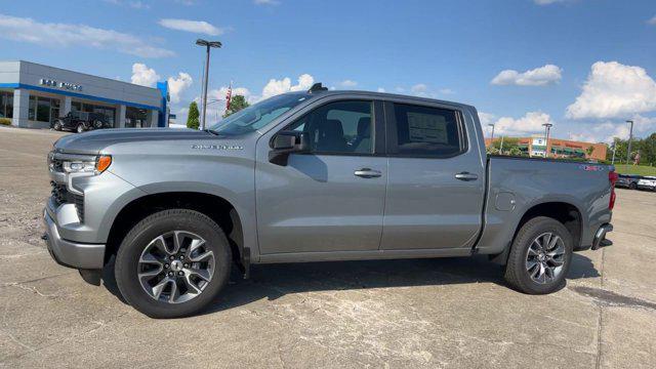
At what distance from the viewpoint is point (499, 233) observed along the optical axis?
5.05 metres

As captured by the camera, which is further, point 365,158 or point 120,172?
point 365,158

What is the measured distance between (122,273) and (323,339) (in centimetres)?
155

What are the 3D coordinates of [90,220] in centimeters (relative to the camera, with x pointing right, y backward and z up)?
(-168, -354, -26)

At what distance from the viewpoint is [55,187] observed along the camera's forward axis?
3934 millimetres

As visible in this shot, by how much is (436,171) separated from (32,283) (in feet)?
12.2

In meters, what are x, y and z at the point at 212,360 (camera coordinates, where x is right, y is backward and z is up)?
(-0.75, -3.26, -1.15)

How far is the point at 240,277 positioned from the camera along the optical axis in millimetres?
5055

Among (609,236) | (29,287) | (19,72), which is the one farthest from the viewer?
(19,72)

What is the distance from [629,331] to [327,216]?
9.37ft

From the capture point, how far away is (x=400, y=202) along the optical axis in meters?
4.49

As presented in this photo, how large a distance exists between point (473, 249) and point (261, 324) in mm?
2315

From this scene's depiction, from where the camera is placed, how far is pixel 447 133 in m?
4.93

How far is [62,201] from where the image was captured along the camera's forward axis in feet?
12.6

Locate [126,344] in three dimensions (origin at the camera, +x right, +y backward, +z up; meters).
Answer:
(-1.36, -3.37, -1.08)

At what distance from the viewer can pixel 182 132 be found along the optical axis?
416cm

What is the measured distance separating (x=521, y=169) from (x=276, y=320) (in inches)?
115

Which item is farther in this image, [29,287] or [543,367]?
[29,287]

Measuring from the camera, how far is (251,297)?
176 inches

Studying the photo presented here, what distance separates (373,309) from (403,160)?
135 centimetres

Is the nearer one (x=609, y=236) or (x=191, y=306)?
(x=191, y=306)

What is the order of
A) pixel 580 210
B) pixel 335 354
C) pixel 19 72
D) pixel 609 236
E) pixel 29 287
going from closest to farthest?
1. pixel 335 354
2. pixel 29 287
3. pixel 580 210
4. pixel 609 236
5. pixel 19 72

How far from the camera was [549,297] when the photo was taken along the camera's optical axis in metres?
5.23
